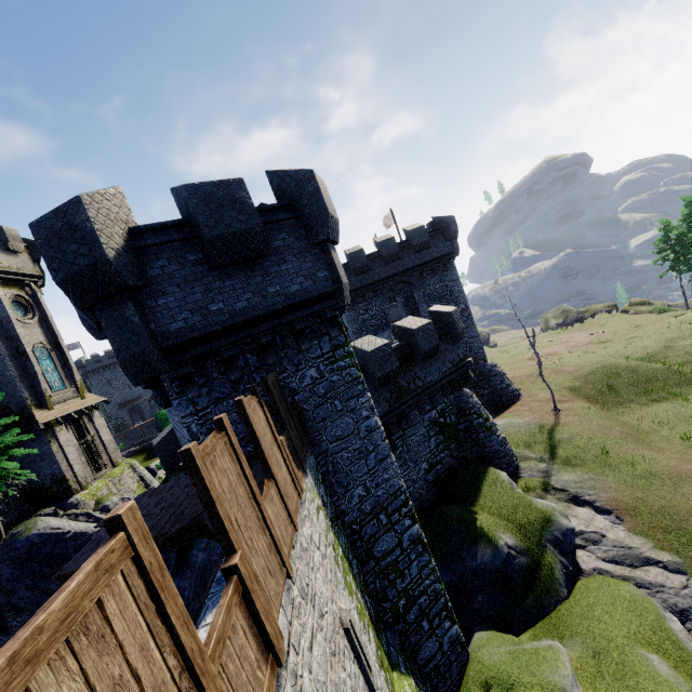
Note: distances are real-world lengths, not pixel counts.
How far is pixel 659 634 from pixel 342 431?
10.8 m

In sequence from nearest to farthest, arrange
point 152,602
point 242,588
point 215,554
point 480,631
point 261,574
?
point 152,602, point 242,588, point 261,574, point 215,554, point 480,631

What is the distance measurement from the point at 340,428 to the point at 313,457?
4.01 feet

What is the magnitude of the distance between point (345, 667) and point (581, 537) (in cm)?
1414

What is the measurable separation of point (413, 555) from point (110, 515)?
10.7 meters

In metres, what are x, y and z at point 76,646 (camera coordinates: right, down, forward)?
(-1.24, 1.38, 1.59)

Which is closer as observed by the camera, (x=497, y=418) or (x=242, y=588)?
(x=242, y=588)

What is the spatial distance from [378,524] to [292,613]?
658 cm

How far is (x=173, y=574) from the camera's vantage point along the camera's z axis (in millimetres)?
8641

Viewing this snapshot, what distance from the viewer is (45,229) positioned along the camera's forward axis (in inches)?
259

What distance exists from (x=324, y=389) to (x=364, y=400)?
54.5 inches

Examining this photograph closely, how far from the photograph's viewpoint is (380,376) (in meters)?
15.6

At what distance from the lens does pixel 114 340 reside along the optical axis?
7.16 m

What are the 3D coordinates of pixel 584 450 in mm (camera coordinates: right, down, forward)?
(13103, 5734, 19016)

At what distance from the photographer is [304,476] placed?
285 inches

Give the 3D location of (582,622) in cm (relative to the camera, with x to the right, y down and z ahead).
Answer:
(757, 886, 1109)

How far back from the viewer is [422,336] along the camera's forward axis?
17.2 meters

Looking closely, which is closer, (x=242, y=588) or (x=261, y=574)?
(x=242, y=588)

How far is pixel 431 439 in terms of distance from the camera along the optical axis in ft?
60.5

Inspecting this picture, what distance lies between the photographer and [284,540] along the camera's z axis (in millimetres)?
4688

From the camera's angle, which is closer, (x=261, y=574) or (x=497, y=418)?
(x=261, y=574)

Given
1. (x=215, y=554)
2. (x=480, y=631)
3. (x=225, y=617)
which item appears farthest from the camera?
(x=480, y=631)

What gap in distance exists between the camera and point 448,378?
1895 centimetres
